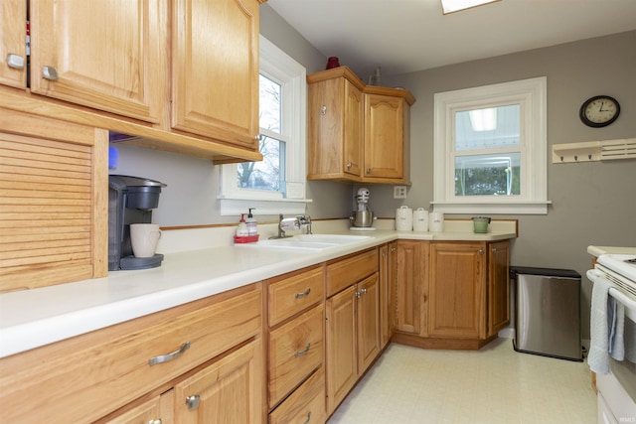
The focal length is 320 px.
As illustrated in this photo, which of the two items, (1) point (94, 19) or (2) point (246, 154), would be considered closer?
(1) point (94, 19)

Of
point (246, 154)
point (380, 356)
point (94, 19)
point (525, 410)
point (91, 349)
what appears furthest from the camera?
point (380, 356)

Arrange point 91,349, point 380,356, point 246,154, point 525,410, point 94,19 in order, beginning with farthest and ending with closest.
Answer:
point 380,356
point 525,410
point 246,154
point 94,19
point 91,349

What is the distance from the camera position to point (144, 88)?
3.33 feet

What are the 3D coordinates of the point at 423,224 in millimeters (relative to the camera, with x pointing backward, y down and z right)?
(-2914, 116, 952)

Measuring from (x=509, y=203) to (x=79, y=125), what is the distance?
2981 mm

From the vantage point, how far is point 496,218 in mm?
2842

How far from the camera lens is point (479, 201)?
9.53 feet

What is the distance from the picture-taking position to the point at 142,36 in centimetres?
100

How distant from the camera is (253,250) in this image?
5.13 feet

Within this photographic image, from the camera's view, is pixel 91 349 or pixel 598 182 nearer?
pixel 91 349

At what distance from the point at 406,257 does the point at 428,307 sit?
0.41m

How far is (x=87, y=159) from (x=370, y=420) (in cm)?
170

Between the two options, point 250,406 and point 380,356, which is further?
point 380,356

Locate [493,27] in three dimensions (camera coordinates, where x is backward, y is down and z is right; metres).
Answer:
(-2.41, -1.37, 1.30)

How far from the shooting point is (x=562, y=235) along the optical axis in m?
2.64

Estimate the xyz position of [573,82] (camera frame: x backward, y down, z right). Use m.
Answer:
(-2.62, -1.04, 2.07)

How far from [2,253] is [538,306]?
2.97m

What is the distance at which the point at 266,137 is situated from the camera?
2217mm

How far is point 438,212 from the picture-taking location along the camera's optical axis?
288 cm

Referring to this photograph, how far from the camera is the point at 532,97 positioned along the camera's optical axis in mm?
2756

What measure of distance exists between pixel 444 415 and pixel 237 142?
1734 millimetres

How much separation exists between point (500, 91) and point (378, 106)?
1.09 metres
